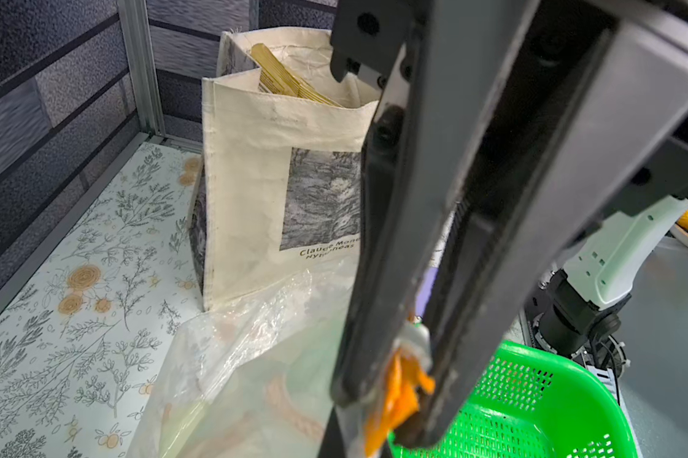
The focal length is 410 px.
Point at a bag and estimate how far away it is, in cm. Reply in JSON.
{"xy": [277, 199], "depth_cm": 50.1}
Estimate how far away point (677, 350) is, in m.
0.656
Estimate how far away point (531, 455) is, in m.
0.503
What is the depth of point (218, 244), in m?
0.518
